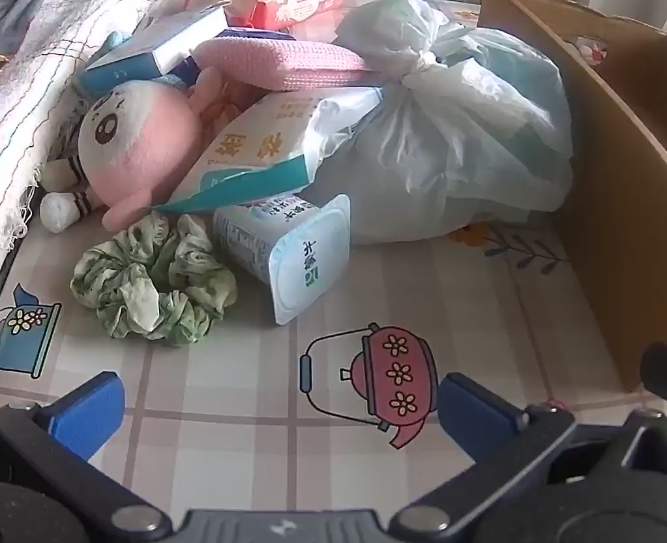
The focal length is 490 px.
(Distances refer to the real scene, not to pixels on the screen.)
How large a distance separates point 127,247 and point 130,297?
0.040 m

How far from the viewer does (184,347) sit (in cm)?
26.1

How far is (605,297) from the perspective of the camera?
11.64 inches

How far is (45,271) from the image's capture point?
27.7 centimetres

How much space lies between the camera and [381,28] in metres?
0.332

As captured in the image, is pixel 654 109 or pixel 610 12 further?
pixel 610 12

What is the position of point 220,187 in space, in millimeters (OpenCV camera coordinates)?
(-59, -44, 248)

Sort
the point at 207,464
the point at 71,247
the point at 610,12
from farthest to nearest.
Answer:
the point at 610,12 → the point at 71,247 → the point at 207,464

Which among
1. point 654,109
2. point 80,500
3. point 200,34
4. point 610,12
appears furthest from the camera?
point 610,12

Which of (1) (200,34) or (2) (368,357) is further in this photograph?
(1) (200,34)

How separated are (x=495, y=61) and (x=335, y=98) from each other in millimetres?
131

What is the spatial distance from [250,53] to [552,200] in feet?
0.720

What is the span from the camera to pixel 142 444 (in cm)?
22.0

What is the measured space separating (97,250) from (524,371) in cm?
26.5

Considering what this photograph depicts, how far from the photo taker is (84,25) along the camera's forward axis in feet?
1.256

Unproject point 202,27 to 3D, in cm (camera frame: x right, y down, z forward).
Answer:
(-10.0, -19.2, 33.8)

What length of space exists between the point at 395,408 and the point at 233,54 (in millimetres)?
237

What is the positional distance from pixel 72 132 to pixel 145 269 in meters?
0.171

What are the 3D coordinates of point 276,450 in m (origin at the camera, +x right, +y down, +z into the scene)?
(-0.027, 0.089, 0.230)

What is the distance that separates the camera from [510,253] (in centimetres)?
33.7

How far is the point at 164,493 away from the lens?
20.6 centimetres

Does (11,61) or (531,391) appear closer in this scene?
(531,391)

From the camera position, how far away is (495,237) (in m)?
0.347
